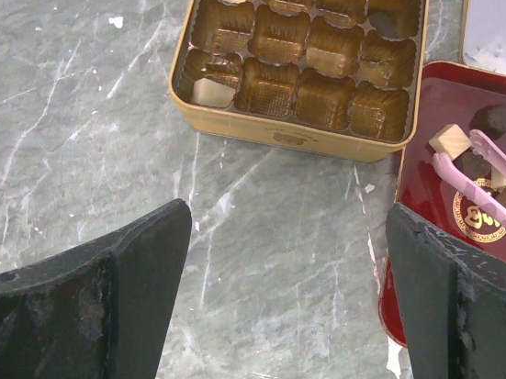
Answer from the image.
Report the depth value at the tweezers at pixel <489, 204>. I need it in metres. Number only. 0.316
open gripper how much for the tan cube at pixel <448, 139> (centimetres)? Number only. 2.7
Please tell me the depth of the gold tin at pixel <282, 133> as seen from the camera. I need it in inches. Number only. 11.8
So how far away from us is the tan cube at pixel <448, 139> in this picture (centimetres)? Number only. 33.6
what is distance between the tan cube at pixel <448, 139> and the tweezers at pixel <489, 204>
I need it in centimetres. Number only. 6.2
